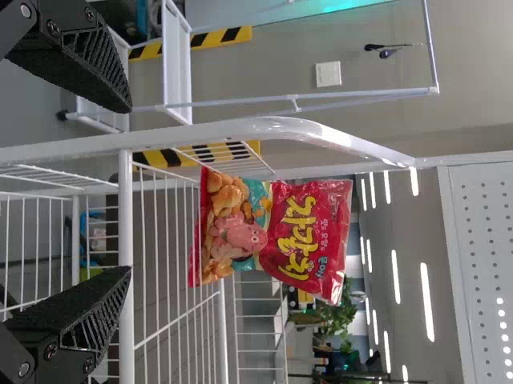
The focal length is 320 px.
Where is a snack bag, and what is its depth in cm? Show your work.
Position in the image: (278, 228)
Edges: (197, 225), (345, 242)
Apparent span = √((345 − 197)² + (242 − 225)²) = 149 px
Actual span ≈ 20.8 cm
Distance = focal length × actual span / apparent span = 320 × 20.8 / 149 = 44.7 cm
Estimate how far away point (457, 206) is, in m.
0.447
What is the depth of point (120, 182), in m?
0.275
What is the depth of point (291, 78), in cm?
158.2
